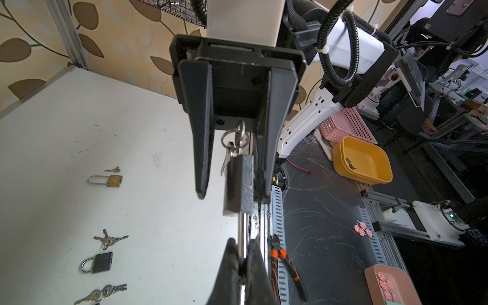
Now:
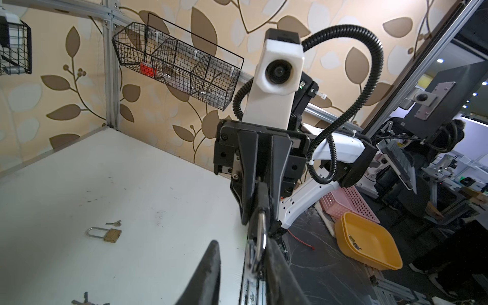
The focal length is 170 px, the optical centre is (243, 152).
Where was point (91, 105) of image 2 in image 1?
[42, 37]
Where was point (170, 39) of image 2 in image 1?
out of view
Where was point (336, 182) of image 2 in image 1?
[338, 103]
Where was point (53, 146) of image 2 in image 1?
[18, 96]
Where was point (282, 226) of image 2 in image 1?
[280, 156]
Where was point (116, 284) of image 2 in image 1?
[130, 220]
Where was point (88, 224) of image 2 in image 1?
[86, 173]
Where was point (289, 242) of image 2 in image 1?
[288, 169]
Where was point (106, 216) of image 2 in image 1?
[102, 164]
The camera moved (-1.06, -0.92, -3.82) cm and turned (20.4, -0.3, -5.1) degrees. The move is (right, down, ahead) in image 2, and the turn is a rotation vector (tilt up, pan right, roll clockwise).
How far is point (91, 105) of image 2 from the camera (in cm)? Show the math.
In image 1: (42, 37)
Lens distortion: small, but non-square pixels can throw off triangulation
Depth by eye ≈ 68.0 cm
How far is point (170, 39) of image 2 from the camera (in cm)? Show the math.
In image 1: out of view, so can't triangulate
Depth by eye ≈ 59.9 cm
